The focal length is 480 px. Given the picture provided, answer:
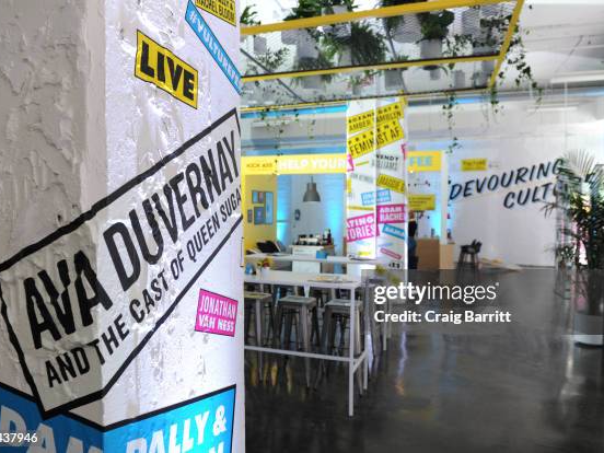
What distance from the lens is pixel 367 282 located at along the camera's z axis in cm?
439

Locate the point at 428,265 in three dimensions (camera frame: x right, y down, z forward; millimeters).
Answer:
(2763, 850, 10507)

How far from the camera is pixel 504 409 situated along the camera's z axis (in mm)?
3529

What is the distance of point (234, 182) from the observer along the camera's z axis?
4.49 ft

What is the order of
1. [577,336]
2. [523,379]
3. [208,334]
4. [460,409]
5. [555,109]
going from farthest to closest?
[555,109] > [577,336] > [523,379] > [460,409] > [208,334]

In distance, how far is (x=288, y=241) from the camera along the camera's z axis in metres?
15.5

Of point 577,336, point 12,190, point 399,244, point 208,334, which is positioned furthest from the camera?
point 399,244

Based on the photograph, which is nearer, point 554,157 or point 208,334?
point 208,334

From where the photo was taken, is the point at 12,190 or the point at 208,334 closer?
the point at 12,190

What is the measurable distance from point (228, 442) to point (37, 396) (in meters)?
0.54

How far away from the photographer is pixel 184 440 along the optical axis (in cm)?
114

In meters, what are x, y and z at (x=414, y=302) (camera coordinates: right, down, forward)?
(1.49, 1.01, 6.40)

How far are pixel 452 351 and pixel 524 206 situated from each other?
8.11 m

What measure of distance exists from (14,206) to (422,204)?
1110 cm

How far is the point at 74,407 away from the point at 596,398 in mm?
4071

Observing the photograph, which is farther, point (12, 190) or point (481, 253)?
point (481, 253)

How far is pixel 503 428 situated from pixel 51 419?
10.1ft

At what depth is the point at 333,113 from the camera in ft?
39.3

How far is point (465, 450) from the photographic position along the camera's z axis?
2.88 meters

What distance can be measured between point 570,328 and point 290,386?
384 centimetres

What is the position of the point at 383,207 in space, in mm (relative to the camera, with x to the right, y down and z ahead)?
(1172, -275, 6909)

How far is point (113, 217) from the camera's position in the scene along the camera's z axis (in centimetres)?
93

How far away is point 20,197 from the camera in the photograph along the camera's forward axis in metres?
0.98
